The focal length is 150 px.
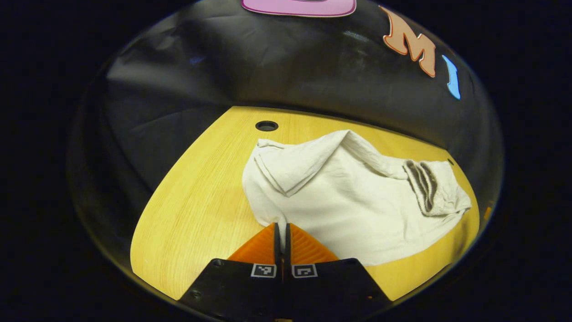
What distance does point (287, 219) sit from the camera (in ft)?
0.48

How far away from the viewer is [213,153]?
0.754 feet

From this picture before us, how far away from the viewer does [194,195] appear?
0.16 metres

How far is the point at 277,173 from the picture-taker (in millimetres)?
177

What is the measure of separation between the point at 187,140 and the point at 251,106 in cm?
24.5

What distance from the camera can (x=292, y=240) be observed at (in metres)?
0.10

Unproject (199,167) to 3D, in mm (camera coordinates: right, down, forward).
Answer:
(-134, 11, 197)

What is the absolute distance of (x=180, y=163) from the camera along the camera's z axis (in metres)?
0.20

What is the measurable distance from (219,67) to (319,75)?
0.26 m

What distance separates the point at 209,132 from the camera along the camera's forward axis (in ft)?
0.91

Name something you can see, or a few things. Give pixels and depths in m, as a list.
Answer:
- trousers (352,201): 0.164 m

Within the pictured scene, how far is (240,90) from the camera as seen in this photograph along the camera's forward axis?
0.34 metres

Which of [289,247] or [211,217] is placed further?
[211,217]

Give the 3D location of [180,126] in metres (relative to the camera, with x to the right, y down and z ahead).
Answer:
(-0.325, -0.124, 0.352)

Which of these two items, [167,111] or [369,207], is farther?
[167,111]

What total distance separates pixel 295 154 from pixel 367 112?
358mm

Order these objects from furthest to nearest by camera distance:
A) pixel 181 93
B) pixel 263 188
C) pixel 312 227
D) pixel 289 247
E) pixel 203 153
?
pixel 181 93
pixel 203 153
pixel 263 188
pixel 312 227
pixel 289 247

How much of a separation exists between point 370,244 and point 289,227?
0.322 feet
